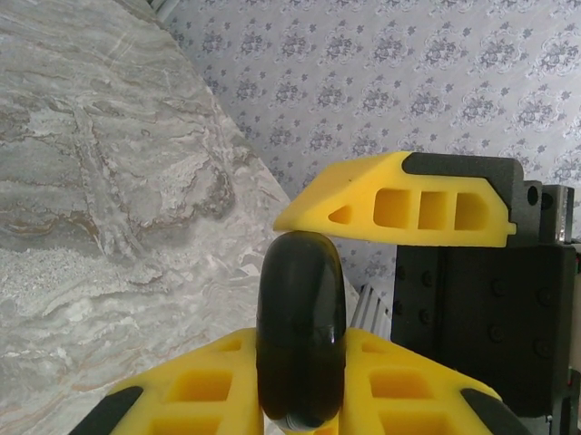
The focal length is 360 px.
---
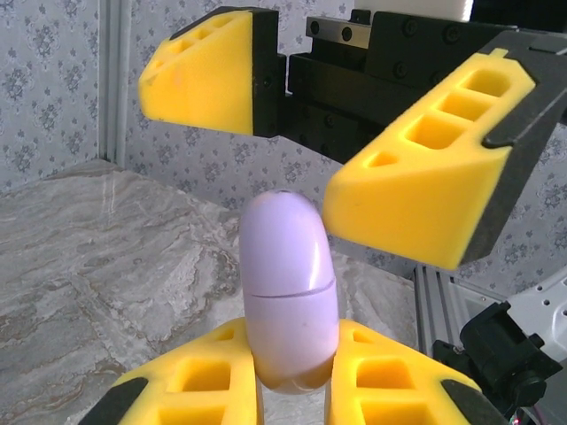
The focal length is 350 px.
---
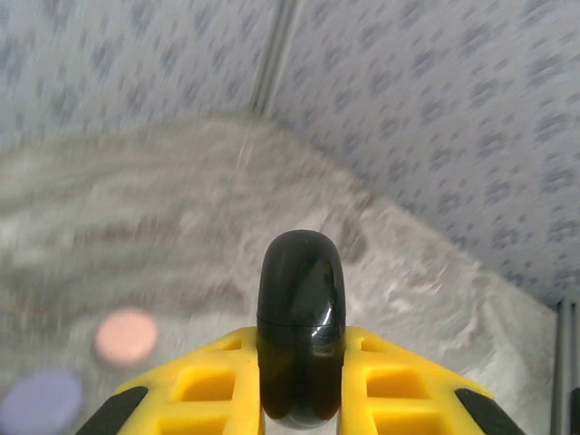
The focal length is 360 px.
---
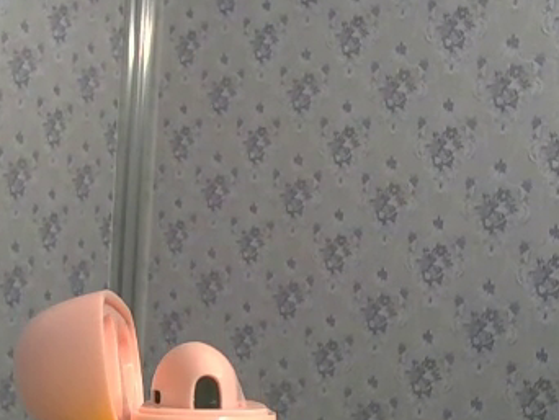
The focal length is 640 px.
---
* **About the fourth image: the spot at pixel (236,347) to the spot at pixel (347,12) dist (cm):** 45
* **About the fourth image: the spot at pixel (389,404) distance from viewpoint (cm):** 77
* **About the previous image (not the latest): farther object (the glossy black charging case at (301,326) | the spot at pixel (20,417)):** spot at pixel (20,417)
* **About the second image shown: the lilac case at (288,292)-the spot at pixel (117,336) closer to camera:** lilac case at (288,292)
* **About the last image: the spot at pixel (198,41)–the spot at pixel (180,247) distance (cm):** 28
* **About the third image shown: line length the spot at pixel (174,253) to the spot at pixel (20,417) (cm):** 20
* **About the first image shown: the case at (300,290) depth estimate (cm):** 7
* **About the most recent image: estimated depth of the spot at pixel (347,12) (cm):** 80
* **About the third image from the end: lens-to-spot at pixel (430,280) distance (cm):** 69
